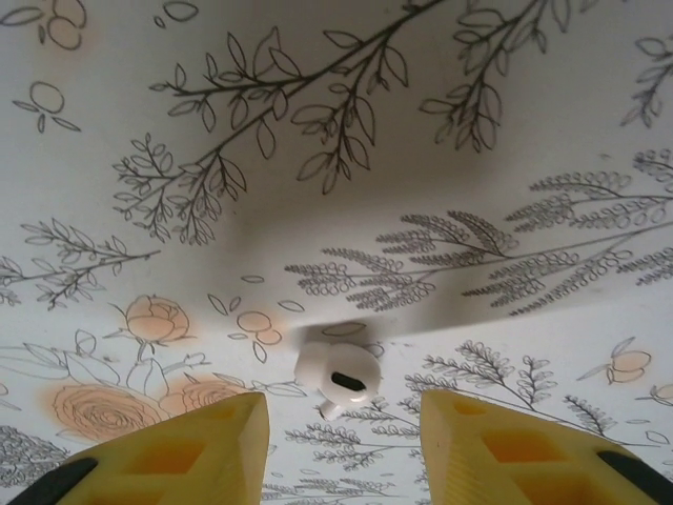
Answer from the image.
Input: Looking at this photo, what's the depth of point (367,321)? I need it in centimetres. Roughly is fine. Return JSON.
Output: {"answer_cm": 10}
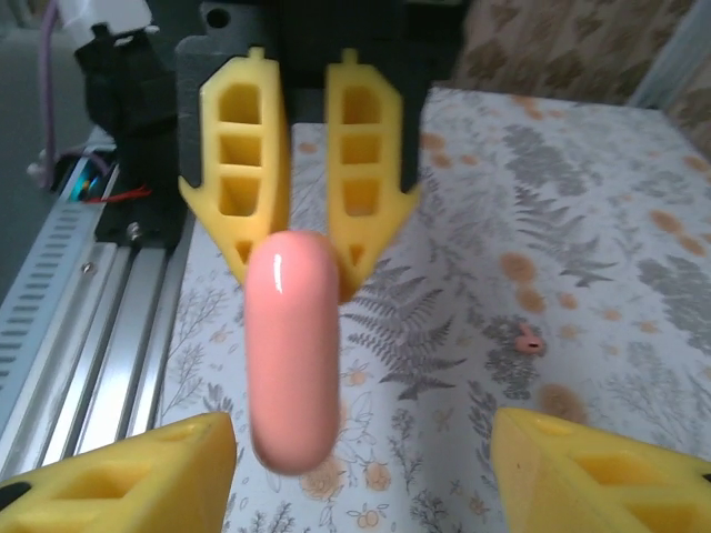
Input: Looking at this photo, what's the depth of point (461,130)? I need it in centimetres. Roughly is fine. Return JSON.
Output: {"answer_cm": 60}
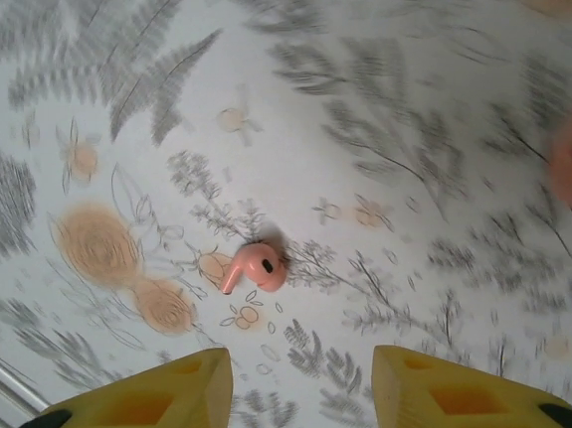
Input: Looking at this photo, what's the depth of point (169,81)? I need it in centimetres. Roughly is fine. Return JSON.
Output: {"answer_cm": 15}
